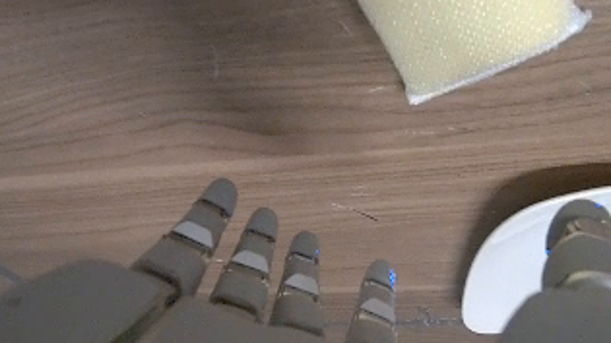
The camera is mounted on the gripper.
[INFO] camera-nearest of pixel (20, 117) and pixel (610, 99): Pixel (610, 99).
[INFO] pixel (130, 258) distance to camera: 15.9 inches.
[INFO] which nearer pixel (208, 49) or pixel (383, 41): Pixel (383, 41).
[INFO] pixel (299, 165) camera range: 11.1 inches.
